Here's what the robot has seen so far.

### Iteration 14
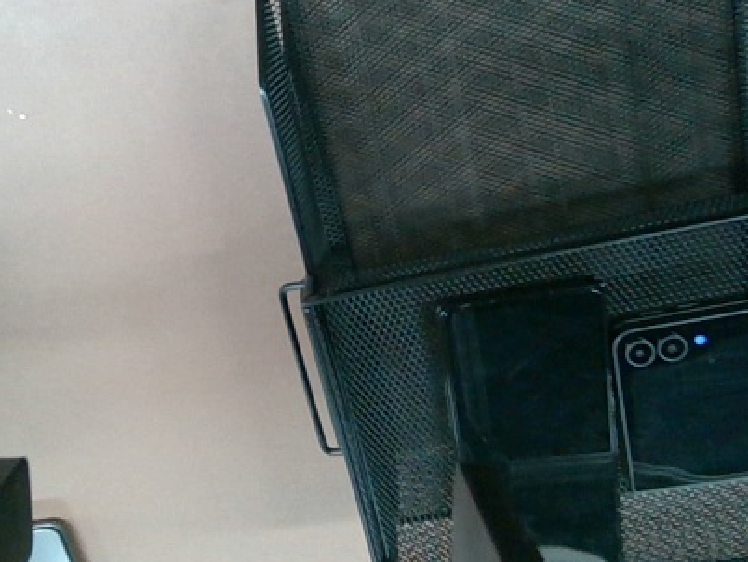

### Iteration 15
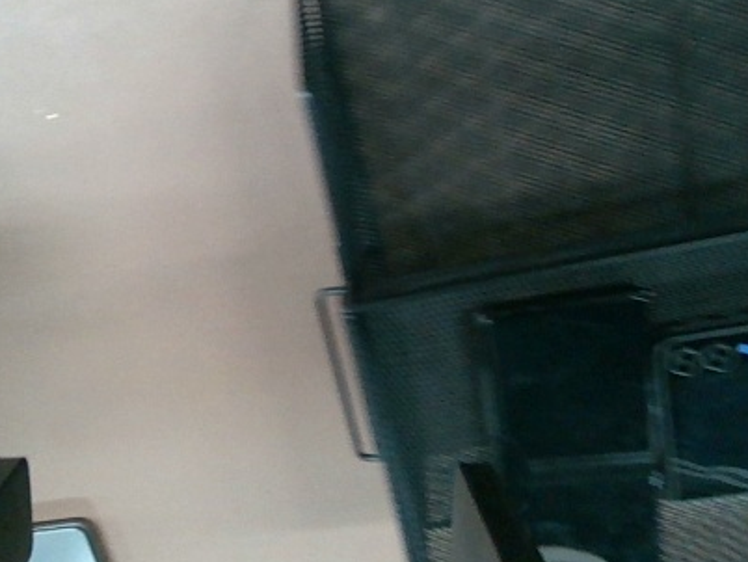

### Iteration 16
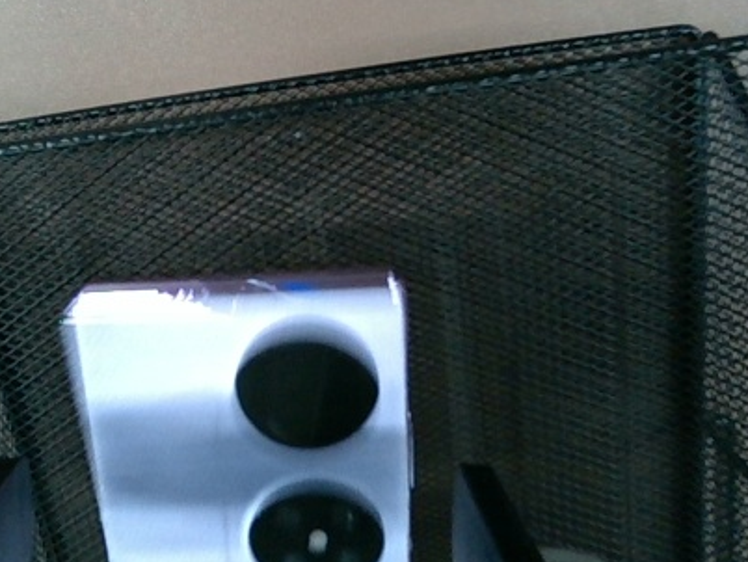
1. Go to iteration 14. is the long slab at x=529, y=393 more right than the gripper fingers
yes
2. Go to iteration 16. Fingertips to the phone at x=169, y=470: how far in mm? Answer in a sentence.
I estimate 18 millimeters.
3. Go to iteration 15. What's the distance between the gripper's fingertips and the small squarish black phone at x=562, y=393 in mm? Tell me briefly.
Roughly 196 millimeters.
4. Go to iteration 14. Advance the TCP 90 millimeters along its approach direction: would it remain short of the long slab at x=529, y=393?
yes
